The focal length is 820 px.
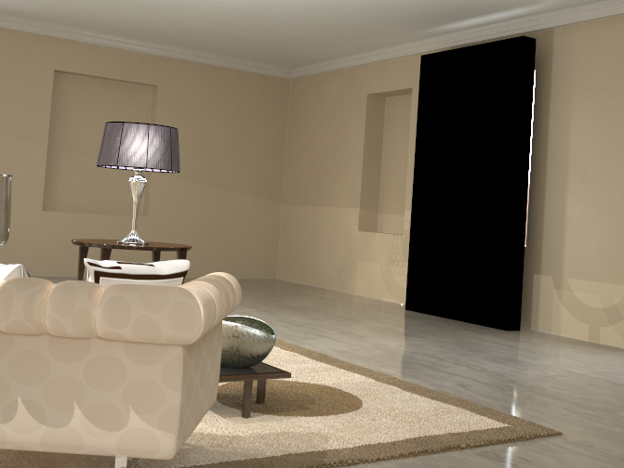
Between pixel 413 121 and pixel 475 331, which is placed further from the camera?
pixel 413 121

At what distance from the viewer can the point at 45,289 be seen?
1932 mm

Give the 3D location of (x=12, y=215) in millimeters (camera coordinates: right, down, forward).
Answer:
(-2737, -174, 7706)

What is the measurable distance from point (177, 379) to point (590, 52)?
464 cm

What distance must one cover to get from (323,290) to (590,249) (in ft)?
10.5

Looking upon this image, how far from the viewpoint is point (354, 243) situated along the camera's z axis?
799cm

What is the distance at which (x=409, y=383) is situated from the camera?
3722 mm

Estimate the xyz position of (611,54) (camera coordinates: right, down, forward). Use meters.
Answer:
(2.06, -1.23, 5.49)

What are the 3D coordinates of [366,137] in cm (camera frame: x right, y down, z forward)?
(53, -94, 795)

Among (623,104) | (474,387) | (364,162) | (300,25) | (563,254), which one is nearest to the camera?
(474,387)

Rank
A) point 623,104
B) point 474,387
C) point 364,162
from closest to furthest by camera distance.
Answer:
point 474,387 < point 623,104 < point 364,162

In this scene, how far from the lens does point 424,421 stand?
120 inches

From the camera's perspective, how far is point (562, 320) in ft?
19.0

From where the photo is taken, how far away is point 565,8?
5.81m

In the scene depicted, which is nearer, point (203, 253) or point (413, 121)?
point (413, 121)

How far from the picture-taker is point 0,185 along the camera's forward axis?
3091mm

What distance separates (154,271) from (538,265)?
4.40 meters

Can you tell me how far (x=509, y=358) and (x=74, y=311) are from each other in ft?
10.7

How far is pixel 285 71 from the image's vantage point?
9.10 m

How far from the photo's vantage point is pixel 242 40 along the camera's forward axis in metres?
7.84

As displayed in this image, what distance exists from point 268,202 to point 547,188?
12.6 feet

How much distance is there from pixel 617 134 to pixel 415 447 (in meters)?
3.51

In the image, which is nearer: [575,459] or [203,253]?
[575,459]
